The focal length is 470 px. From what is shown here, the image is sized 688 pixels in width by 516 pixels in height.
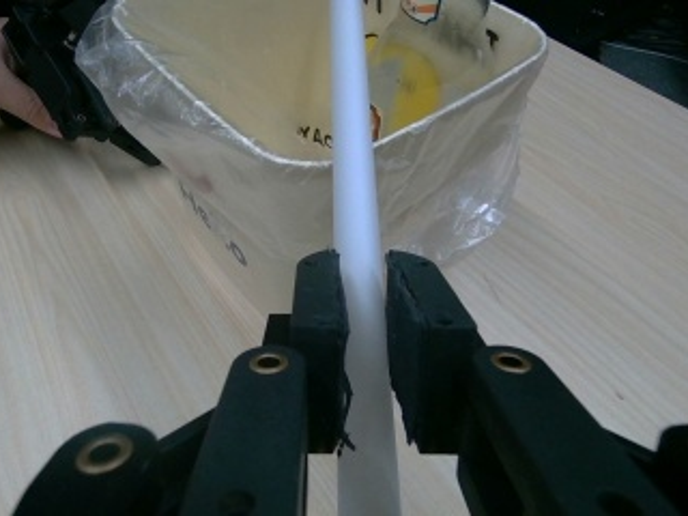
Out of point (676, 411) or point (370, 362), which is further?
point (676, 411)

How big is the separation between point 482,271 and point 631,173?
0.568 ft

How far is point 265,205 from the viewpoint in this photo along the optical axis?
17.2cm

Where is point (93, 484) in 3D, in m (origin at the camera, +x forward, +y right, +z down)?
(0.051, -0.028, 0.026)

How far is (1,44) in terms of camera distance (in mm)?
302

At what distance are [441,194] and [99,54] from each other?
0.16 m

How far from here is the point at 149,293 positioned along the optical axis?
0.28 meters

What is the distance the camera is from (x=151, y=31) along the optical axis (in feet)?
0.73

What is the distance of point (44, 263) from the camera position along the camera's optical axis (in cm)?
29.2

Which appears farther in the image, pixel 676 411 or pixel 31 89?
pixel 31 89

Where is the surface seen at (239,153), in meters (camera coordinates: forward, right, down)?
(0.157, -0.035, -0.035)

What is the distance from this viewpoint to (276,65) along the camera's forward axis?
0.30m

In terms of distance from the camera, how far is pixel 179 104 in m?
0.17

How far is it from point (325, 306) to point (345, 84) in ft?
0.34

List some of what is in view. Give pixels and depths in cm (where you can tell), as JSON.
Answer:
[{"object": "bin", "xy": [381, 160]}, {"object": "white stick", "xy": [355, 194], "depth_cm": 12.9}]

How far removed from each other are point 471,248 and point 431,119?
82mm

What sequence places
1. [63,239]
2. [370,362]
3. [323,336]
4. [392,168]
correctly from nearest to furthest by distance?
[323,336]
[370,362]
[392,168]
[63,239]

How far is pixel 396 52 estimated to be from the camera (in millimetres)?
284
